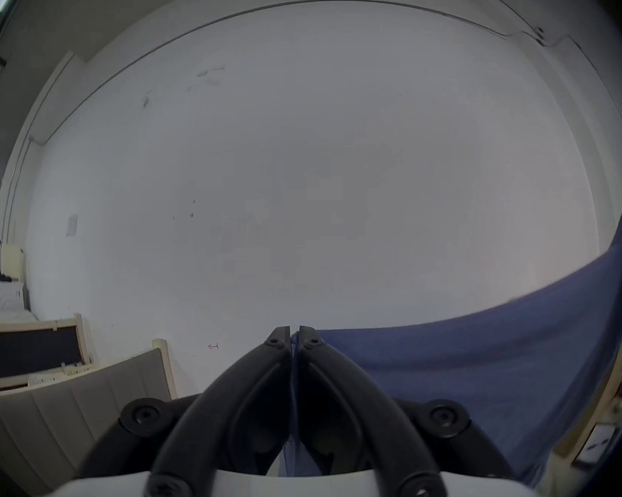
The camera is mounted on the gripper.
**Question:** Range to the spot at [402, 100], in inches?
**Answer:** Roughly 29.8 inches.

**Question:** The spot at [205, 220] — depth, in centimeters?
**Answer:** Roughly 79.0 centimeters.

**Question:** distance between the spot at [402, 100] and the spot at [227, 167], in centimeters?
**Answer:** Roughly 83.8 centimeters.

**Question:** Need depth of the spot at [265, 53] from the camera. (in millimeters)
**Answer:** Roughly 856 millimeters.

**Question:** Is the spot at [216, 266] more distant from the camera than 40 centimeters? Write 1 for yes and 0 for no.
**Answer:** 1

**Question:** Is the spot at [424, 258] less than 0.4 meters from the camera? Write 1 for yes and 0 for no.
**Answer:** 0

